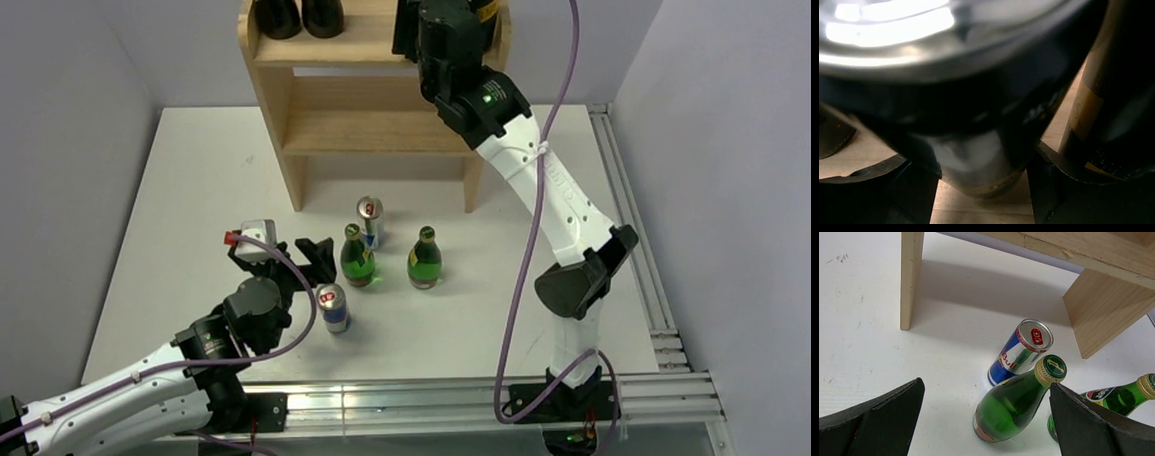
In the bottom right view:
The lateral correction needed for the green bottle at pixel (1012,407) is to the right.
